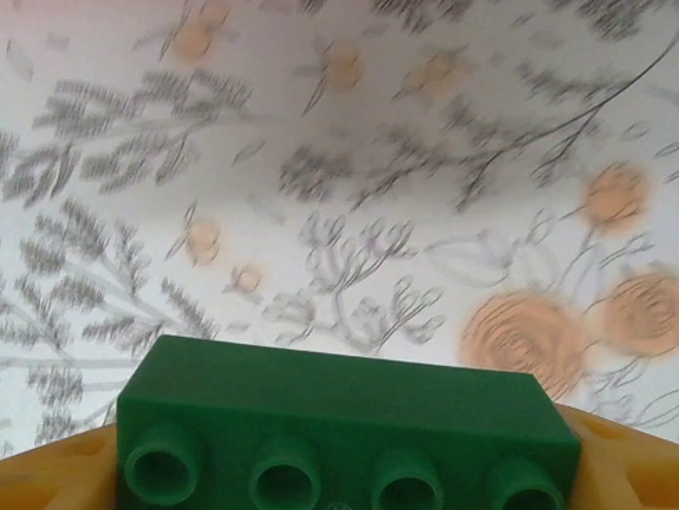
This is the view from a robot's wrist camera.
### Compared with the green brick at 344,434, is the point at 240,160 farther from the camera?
yes

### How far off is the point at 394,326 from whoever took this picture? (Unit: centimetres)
Estimated at 17.3 cm.

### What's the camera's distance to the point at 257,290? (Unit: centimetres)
Looks like 17.2 cm.

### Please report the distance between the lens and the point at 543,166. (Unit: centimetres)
16.8 cm, roughly.

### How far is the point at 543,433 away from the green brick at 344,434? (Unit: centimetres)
About 2.8 cm apart.

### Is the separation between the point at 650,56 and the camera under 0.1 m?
no

